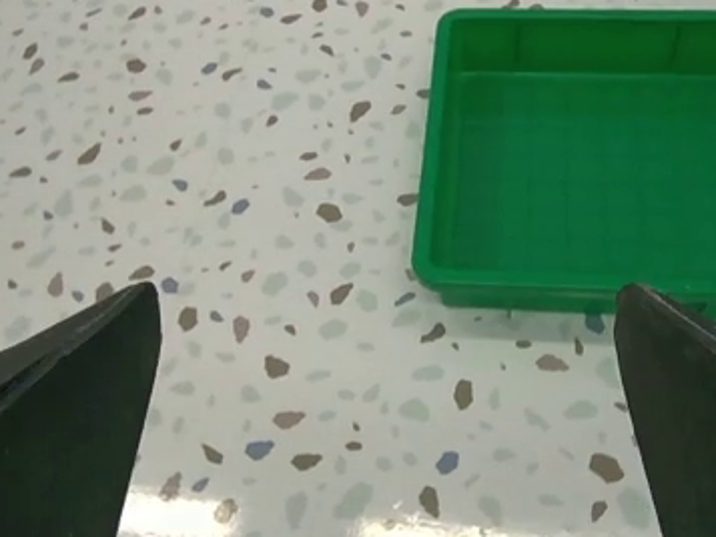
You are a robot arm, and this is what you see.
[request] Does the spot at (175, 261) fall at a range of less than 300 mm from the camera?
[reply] No
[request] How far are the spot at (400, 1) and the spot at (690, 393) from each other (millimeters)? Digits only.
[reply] 653
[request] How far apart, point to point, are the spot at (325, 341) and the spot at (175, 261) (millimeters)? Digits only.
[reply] 137
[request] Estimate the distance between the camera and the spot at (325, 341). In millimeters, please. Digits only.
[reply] 552
